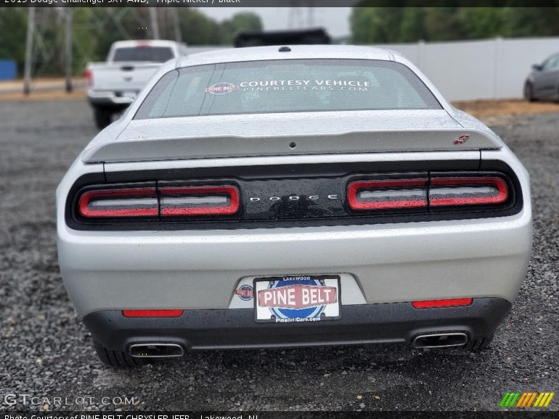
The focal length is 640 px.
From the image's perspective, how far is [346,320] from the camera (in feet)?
8.25

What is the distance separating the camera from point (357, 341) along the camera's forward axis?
2590mm

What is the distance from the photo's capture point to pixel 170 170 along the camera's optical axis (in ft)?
8.12

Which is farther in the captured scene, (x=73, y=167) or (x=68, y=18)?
(x=68, y=18)

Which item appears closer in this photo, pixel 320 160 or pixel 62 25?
pixel 320 160

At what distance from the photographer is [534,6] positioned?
5589 centimetres

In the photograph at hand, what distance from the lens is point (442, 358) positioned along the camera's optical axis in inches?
127

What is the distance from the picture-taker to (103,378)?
3.17 metres

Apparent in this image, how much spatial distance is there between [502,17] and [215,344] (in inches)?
2638

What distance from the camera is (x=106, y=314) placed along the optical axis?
2601mm

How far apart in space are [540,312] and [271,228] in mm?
1932

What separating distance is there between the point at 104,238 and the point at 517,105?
15.0 metres

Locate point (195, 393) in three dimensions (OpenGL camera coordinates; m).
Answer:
(-0.39, -0.86, -2.97)

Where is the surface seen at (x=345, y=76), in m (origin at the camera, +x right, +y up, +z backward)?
(0.37, 0.73, -3.51)

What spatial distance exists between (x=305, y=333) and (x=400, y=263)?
18.7 inches

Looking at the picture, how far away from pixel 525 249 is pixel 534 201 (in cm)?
354

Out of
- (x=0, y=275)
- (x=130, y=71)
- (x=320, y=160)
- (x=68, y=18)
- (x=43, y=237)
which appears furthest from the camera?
(x=68, y=18)

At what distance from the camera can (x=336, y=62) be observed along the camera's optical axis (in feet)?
12.0

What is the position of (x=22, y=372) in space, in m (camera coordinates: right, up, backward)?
(-1.31, -0.83, -3.26)

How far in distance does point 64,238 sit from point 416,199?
1404mm

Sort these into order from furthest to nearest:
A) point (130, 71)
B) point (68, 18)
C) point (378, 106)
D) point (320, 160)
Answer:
1. point (68, 18)
2. point (130, 71)
3. point (378, 106)
4. point (320, 160)

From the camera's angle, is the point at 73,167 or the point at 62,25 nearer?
the point at 73,167

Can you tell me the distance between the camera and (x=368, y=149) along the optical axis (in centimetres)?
247
